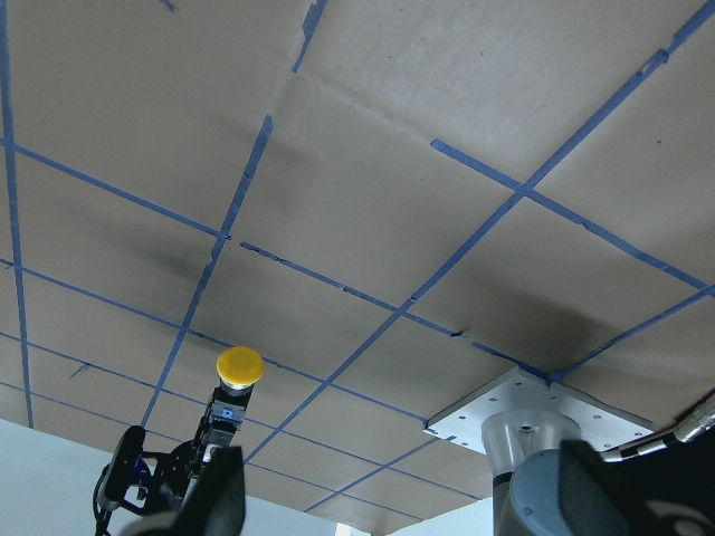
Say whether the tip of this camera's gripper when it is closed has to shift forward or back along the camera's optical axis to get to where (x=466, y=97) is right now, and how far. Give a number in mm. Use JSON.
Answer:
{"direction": "forward", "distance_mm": 271}

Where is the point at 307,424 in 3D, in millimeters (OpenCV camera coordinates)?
(-98, 295, 977)

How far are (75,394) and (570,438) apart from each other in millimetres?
925

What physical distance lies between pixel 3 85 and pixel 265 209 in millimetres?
273

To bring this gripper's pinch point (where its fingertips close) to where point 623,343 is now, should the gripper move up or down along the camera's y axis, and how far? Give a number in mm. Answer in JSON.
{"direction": "down", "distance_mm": 36}

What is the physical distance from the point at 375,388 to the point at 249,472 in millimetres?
574

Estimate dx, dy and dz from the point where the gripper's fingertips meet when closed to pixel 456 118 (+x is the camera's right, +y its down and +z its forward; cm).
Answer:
(7.1, -18.6, 28.8)

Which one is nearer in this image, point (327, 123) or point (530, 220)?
point (327, 123)

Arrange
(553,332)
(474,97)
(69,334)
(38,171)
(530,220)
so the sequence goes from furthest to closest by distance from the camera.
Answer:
(69,334), (553,332), (38,171), (530,220), (474,97)

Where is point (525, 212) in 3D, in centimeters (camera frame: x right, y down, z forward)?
(16.4, -5.5, 51.4)

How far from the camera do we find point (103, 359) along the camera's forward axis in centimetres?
90.2

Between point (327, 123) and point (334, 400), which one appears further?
point (334, 400)

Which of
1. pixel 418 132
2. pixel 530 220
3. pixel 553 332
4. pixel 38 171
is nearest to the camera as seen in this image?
pixel 418 132

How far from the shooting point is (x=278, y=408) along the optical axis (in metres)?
0.94

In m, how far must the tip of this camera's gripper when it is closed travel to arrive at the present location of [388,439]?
0.85

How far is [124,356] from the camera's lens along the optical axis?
882 mm

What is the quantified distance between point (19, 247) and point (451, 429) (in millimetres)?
700

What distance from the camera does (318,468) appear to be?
1.14 meters

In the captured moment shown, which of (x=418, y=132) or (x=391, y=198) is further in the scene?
(x=391, y=198)

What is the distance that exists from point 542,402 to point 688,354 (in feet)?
0.67

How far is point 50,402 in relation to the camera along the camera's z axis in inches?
43.06

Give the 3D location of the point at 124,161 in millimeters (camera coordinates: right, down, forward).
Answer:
(-247, -112, 545)

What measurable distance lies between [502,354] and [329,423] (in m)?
0.39

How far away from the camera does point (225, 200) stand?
22.26 inches

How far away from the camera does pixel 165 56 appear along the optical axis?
445mm

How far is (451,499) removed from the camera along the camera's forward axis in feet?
3.79

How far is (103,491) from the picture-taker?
52.9cm
